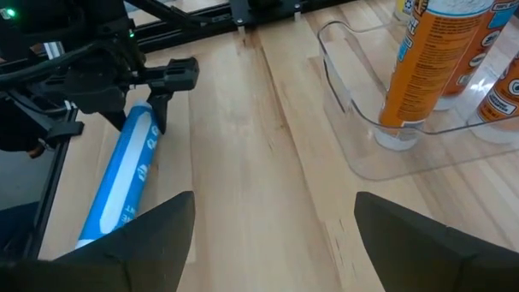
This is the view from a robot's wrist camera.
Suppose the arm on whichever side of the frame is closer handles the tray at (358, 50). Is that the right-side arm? Yes
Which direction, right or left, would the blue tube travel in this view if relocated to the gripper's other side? Right
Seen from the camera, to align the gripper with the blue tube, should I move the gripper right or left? Left
